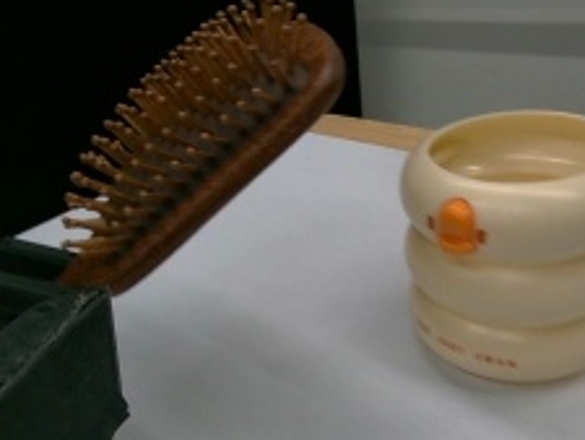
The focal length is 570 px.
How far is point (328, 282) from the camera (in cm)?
35.1
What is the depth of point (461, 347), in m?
0.252
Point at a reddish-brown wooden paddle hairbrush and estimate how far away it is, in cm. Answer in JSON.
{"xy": [245, 84], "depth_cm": 20.0}
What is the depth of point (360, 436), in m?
0.248
